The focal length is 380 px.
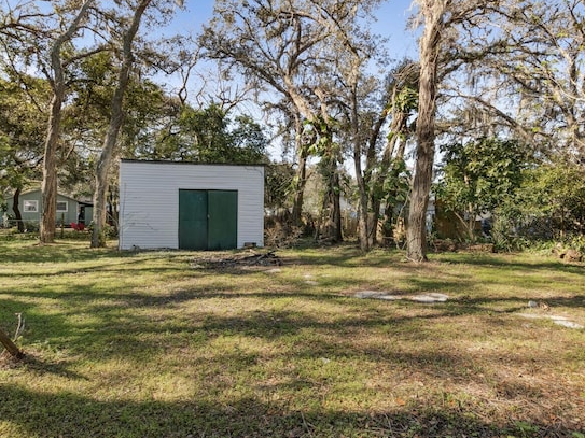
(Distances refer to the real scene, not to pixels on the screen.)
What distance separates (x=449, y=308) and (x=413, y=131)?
888 cm

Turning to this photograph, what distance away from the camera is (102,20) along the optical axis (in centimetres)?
1367

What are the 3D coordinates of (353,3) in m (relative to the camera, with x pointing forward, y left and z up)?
(12.20, -1.99, 6.96)

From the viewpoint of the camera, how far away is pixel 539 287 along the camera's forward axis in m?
6.20

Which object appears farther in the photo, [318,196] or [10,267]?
[318,196]

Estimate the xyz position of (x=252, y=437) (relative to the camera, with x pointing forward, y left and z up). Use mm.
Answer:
(2169, 225, -1242)

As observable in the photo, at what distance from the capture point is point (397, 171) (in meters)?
12.0

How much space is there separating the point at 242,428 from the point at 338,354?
127 centimetres

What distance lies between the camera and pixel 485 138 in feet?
43.4

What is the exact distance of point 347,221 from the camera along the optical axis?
57.6 feet

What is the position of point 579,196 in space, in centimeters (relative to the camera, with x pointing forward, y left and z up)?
(945, -725, 57)

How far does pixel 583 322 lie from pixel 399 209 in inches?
391

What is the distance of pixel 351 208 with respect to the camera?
55.0ft

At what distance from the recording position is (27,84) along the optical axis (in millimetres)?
16106

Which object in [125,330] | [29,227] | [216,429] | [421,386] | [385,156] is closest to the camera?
[216,429]

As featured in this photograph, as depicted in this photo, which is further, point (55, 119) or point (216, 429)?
point (55, 119)

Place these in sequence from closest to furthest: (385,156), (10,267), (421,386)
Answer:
(421,386) < (10,267) < (385,156)

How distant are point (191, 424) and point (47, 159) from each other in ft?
48.1

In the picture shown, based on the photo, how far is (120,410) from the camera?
2.44 metres

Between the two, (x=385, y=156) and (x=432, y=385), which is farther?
(x=385, y=156)

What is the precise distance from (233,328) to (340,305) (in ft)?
5.50

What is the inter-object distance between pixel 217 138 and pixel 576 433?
17.9 metres

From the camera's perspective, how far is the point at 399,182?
12.2 metres
